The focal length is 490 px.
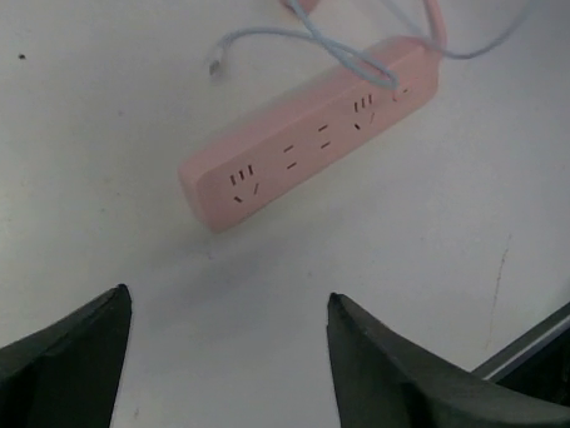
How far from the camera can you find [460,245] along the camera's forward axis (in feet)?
1.330

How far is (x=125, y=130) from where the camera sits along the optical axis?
0.298 meters

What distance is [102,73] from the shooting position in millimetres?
293

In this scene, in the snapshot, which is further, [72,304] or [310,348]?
[310,348]

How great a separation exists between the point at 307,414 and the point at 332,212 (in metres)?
0.145

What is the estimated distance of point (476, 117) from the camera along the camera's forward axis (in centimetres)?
41.8

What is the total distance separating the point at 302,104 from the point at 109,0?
13.4cm

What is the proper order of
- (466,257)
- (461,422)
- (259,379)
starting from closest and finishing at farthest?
(461,422)
(259,379)
(466,257)

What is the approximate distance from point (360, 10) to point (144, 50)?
0.166 metres

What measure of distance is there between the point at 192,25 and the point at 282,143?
3.93 inches

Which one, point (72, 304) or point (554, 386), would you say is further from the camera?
point (554, 386)

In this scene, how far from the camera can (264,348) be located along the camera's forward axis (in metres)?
0.329

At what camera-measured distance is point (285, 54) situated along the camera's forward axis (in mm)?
346

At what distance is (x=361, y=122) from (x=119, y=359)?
0.246 m

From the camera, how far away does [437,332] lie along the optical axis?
0.392 metres

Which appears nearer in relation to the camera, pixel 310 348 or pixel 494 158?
pixel 310 348

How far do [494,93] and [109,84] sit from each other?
31.1 cm

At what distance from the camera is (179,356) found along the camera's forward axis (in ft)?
0.997

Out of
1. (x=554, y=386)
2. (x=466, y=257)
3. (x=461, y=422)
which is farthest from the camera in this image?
(x=554, y=386)

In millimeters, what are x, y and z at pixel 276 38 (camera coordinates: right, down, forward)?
(-7, -120, 344)

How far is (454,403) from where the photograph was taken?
68 mm

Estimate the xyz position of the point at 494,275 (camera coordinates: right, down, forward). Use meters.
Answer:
(0.174, 0.052, 0.419)

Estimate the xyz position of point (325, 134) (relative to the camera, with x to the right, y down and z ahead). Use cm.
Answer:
(2.5, -5.0, 31.9)
